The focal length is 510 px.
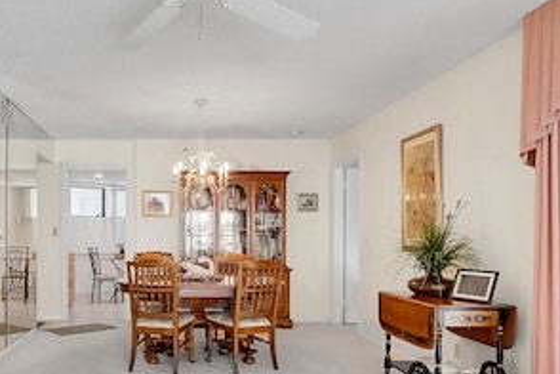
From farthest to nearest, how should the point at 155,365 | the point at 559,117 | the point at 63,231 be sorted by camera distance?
the point at 63,231, the point at 155,365, the point at 559,117

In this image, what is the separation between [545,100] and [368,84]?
165 cm

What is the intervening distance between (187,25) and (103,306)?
18.2ft

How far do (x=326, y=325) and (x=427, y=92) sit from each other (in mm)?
3138

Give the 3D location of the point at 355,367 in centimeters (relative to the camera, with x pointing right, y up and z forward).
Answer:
(60, -155, 446)

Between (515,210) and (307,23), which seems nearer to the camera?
(307,23)

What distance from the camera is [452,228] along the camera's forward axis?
13.8 ft

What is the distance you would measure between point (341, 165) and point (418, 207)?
214 cm

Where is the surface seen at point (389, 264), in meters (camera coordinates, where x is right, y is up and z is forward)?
(1.00, -0.78, 5.25)

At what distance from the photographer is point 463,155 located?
4146 mm

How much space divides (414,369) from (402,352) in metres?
1.75

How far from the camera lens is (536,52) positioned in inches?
130

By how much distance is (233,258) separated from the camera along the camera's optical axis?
5.76 meters

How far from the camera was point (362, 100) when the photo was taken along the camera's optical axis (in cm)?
513

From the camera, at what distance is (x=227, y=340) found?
4.95 m

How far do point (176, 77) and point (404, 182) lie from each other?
2.30 meters

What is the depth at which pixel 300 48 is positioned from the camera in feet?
12.1

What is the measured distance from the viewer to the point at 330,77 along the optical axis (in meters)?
4.37

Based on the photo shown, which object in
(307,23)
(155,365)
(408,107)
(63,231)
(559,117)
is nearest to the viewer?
(307,23)

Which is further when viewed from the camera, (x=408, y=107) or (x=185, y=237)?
(x=185, y=237)

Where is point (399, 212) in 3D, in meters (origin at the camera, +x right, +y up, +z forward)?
(1.05, -0.27, 5.16)

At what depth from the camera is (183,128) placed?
19.8 ft
